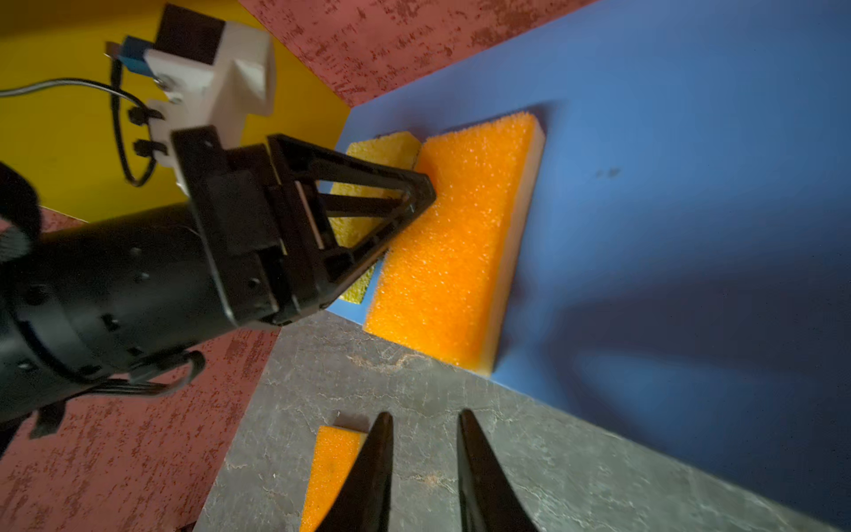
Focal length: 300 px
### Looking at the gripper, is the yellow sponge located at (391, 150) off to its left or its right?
Left, I think.

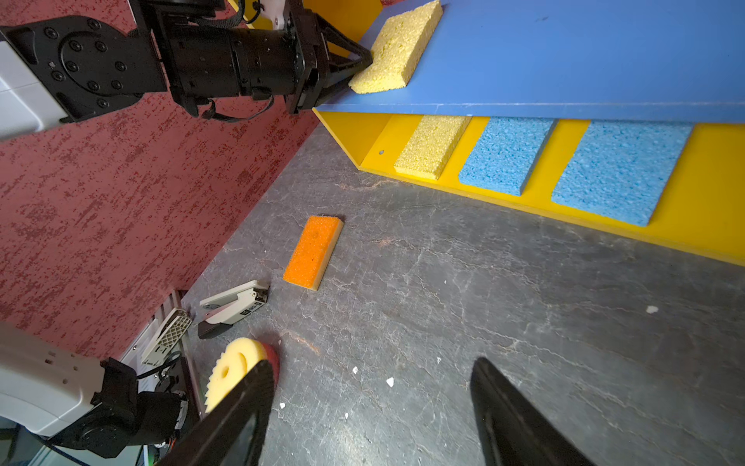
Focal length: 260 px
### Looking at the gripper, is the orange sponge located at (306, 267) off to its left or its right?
Left, I think.

